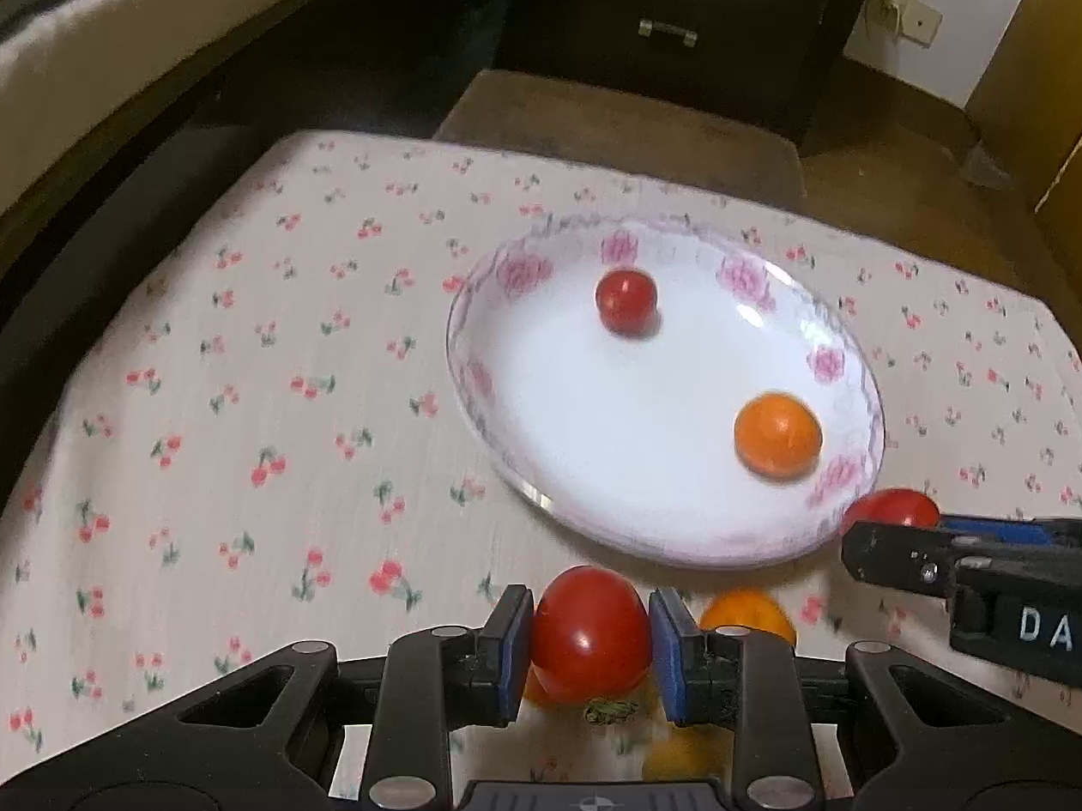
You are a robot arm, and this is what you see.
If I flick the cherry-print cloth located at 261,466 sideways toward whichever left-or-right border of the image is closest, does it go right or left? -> left
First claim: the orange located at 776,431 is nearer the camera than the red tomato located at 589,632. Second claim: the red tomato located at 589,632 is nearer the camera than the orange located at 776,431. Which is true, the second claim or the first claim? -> the second claim
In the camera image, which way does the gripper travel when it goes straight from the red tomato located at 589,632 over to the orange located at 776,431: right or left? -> right
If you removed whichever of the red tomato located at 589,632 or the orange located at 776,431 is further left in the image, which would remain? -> the orange
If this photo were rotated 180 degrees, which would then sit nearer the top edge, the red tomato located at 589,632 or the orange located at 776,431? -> the red tomato
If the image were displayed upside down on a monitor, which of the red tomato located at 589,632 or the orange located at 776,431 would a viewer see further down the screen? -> the orange
